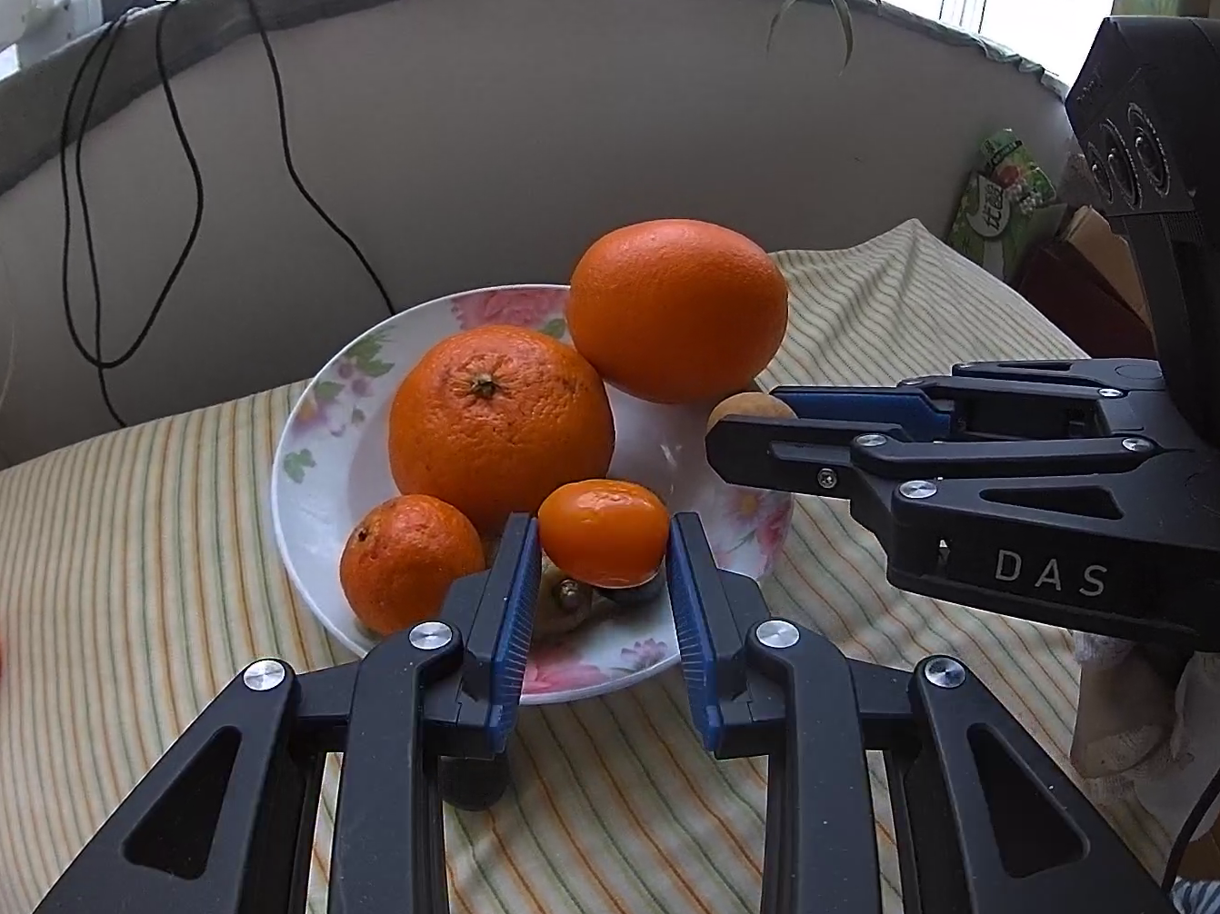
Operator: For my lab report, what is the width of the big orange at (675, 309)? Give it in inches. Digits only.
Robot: 3.0
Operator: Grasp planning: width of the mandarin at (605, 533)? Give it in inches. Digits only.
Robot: 1.1
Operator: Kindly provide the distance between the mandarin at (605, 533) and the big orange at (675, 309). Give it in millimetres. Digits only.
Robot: 84
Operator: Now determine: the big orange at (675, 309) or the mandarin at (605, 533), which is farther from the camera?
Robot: big orange
